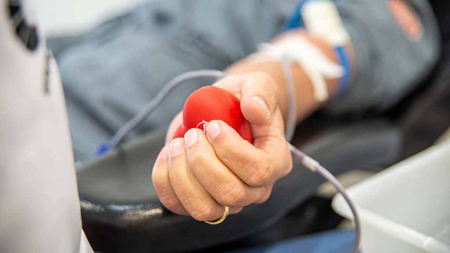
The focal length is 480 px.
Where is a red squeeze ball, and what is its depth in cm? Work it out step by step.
Pixel: (212, 110)
Edges: (183, 107), (243, 115)
Size in the image = √((243 - 183)² + (115 - 107)²) = 61 px
Actual size ≈ 4.6 cm
Distance from the camera = focal length × actual size / size in the image = 480 × 4.6 / 61 = 36.2 cm
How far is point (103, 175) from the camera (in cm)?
50.7
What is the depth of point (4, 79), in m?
0.280
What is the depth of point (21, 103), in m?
0.291
